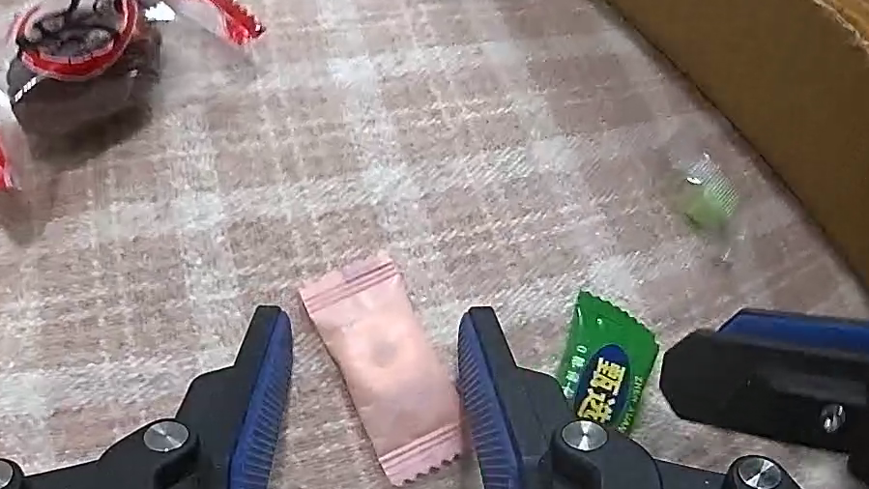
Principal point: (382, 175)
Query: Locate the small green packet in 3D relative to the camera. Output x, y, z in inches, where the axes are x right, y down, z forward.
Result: 2.1, 1.7, 5.0
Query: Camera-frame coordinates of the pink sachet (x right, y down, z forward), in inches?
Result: -0.1, 1.2, 5.0
